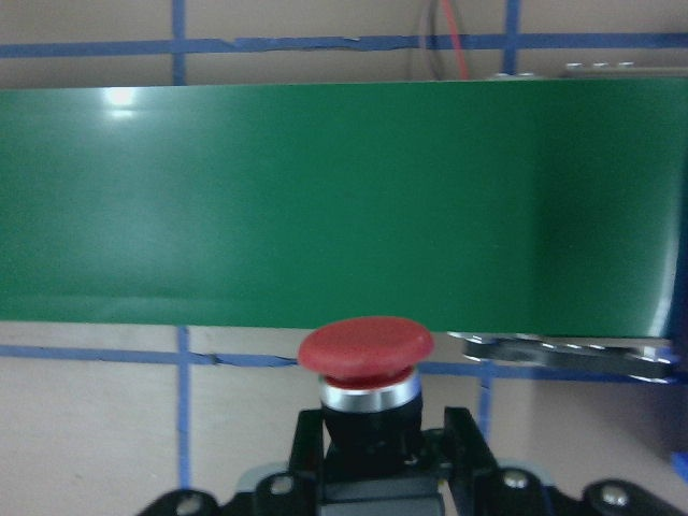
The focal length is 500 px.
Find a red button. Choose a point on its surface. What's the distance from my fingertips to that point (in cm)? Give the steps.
Where the fingertips would meet: pixel (382, 438), depth ~ 16.0 cm
Red button: pixel (363, 352), depth ~ 14.7 cm
Ahead = object depth - fingertip depth = 14.7 - 16.0 = -1.3 cm
Right of the fingertips ~ -0.7 cm
Down from the fingertips ~ -3.0 cm
Total distance = sqrt(ahead**2 + right**2 + down**2) = sqrt((-1.3)**2 + (-0.7)**2 + (-3.0)**2) = 3.3 cm
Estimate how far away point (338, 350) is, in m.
0.149
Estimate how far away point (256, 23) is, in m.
0.358
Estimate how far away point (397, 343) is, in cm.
15.1
